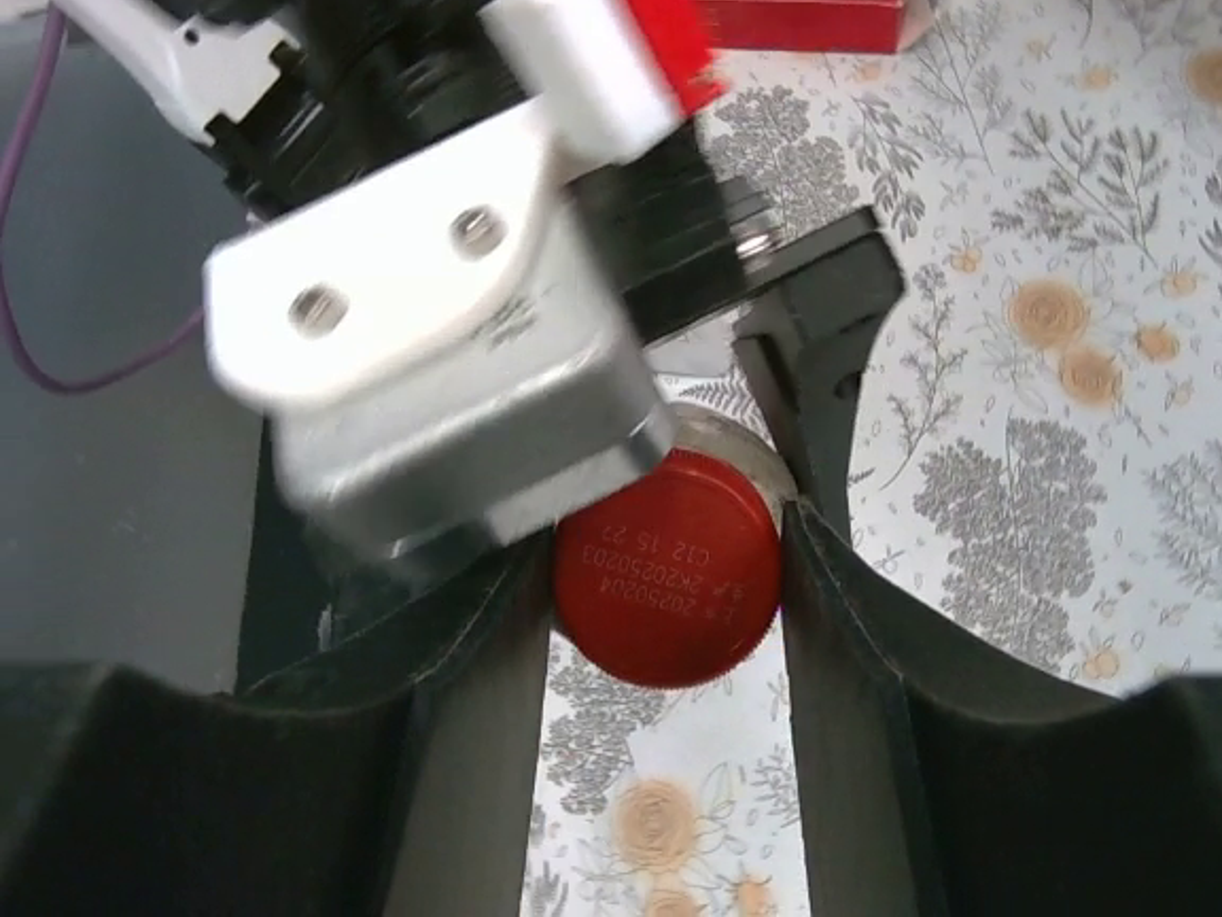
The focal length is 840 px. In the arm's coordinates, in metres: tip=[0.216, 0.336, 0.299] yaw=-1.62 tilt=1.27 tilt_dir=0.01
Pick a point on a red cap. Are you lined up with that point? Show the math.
Red cap: pixel (667, 578)
Where the gripper would land if it went straight down: (671, 524)
Offset right in the image ≈ 0.001 m
Offset up in the image ≈ -0.012 m
Image right, in the arm's axes = (cos(yaw), sin(yaw)) = (cos(-1.62), sin(-1.62)) = (-0.049, -0.999)
Image up, in the arm's axes = (-sin(yaw), cos(yaw)) = (0.999, -0.049)
Move = offset right · image right + offset up · image up = 0.001 · (-0.049, -0.999) + (-0.012) · (0.999, -0.049) = (-0.012, 0.000) m
Goal = tip + move = (0.216, 0.336) + (-0.012, 0.000) = (0.204, 0.336) m
Length of the move = √((-0.012)² + 0.000²) = 0.012 m
Lined up (within 0.02 m)? 0.012 < 0.02, so yes
